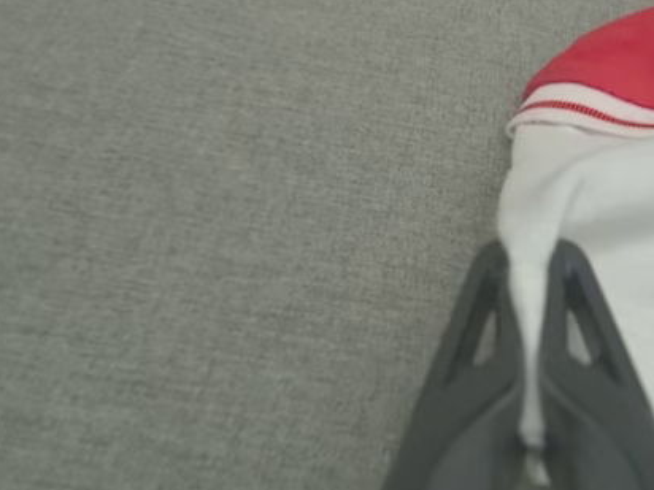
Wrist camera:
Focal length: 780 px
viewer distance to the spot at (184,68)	212 millimetres
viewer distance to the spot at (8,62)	211 millimetres
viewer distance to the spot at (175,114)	200 millimetres
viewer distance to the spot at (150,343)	159 millimetres
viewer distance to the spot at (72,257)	172 millimetres
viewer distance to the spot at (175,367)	155 millimetres
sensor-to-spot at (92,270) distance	170 millimetres
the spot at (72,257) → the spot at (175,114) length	46 millimetres
